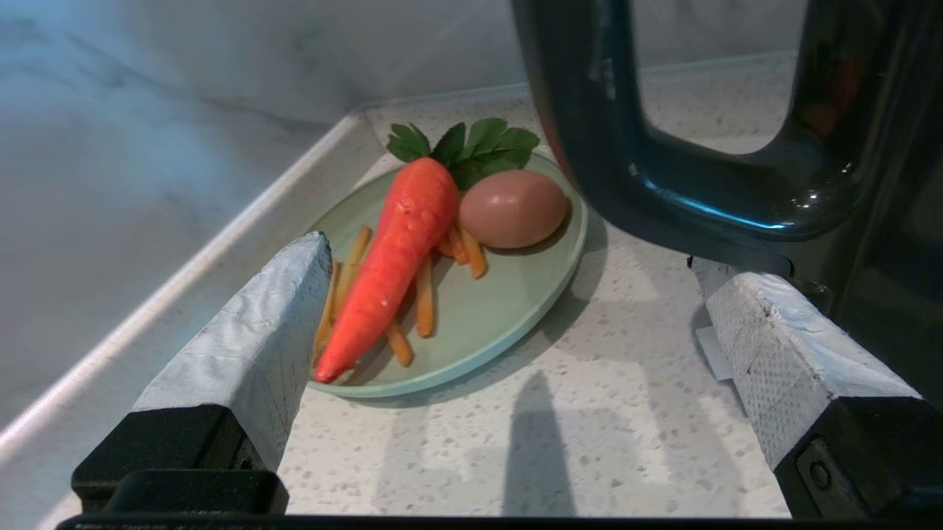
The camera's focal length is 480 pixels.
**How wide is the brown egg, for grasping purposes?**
4.5 centimetres

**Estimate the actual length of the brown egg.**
6.3 centimetres

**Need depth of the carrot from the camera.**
26.5 centimetres

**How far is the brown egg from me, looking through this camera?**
26.5 centimetres

